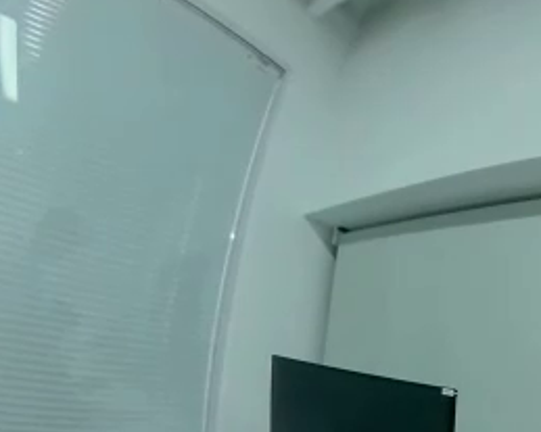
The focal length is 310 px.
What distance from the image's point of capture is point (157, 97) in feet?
3.964

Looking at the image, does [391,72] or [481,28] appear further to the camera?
[391,72]

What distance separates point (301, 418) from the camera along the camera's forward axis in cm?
74.9

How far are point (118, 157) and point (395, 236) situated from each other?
3.267 feet

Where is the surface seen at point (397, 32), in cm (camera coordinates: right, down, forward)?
(56.8, -96.8, 147.3)

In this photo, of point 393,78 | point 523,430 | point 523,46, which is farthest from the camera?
point 393,78

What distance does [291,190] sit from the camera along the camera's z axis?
55.17 inches

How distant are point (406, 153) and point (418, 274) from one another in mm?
429

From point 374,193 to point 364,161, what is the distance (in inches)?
7.26

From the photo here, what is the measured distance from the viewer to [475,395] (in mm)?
636

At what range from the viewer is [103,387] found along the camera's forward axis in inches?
34.87

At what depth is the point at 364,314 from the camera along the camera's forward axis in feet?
3.587

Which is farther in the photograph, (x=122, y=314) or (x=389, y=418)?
(x=122, y=314)

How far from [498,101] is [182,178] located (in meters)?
1.077

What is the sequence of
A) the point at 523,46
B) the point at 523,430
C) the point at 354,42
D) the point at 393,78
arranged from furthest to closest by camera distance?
the point at 354,42 → the point at 393,78 → the point at 523,46 → the point at 523,430

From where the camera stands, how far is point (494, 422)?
21.98 inches

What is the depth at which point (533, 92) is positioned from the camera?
71.3 cm

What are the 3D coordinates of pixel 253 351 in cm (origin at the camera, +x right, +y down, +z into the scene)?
(-8.3, 49.7, 113.9)

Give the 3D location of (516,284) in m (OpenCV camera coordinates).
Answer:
(0.664, 0.166, 0.666)

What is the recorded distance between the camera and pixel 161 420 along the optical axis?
0.930 m

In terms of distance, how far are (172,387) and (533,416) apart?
1.103m

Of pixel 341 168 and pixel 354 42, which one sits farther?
pixel 354 42

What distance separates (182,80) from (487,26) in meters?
1.172
